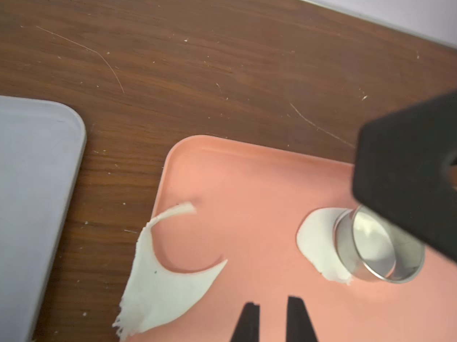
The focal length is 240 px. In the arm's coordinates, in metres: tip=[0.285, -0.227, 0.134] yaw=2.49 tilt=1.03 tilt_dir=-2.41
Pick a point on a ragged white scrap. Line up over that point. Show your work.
Ragged white scrap: pixel (161, 290)
Where the gripper would land: (216, 310)
Offset right in the image ≈ -0.043 m
Offset up in the image ≈ 0.011 m
Image right, in the arm's axes = (cos(yaw), sin(yaw)) = (cos(2.49), sin(2.49)) = (-0.795, 0.606)
Image up, in the arm's axes = (-sin(yaw), cos(yaw)) = (-0.606, -0.795)
Move = offset right × image right + offset up × image up = -0.043 × (-0.795, 0.606) + 0.011 × (-0.606, -0.795) = (0.028, -0.035) m
Goal = tip + move = (0.285, -0.227) + (0.028, -0.035) = (0.313, -0.262) m
Length of the move = √(0.028² + (-0.035)²) = 0.045 m
Lined up before the move (within 0.02 m)? 0.045 ≥ 0.02, so no
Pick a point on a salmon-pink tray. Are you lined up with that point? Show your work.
Salmon-pink tray: pixel (288, 177)
Where the gripper would land: (216, 310)
Offset right in the image ≈ 0.067 m
Offset up in the image ≈ 0.117 m
Image right, in the arm's axes = (cos(yaw), sin(yaw)) = (cos(2.49), sin(2.49)) = (-0.795, 0.606)
Image up, in the arm's axes = (-sin(yaw), cos(yaw)) = (-0.606, -0.795)
Move = offset right × image right + offset up × image up = 0.067 × (-0.795, 0.606) + 0.117 × (-0.606, -0.795) = (-0.124, -0.052) m
Goal = tip + move = (0.285, -0.227) + (-0.124, -0.052) = (0.161, -0.279) m
Length of the move = √((-0.124)² + (-0.052)²) = 0.134 m
Lined up (within 0.02 m)? 0.134 ≥ 0.02, so no
